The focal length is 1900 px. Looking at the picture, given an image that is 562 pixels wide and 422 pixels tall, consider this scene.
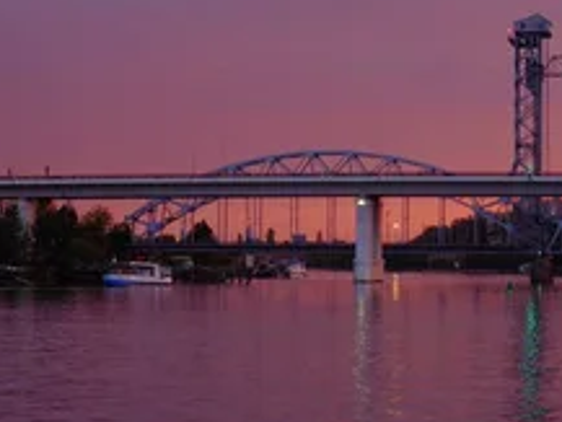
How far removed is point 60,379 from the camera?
4780 cm

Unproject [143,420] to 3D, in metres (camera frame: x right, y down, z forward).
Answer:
(-2.63, 4.01, 36.64)

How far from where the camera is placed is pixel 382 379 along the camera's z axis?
50433 mm

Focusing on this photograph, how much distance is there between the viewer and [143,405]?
40.2 m

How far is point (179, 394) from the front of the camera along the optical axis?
4342 centimetres

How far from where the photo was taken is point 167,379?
48.6 meters

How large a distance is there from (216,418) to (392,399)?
22.6 feet

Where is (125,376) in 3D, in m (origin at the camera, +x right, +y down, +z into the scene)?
(-3.98, 4.24, 48.96)

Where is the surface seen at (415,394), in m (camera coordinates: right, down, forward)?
(3.16, 4.32, 45.18)

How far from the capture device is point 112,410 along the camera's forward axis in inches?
1528

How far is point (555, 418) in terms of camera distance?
38806 millimetres

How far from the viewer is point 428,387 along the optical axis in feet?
158

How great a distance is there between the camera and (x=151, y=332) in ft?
251
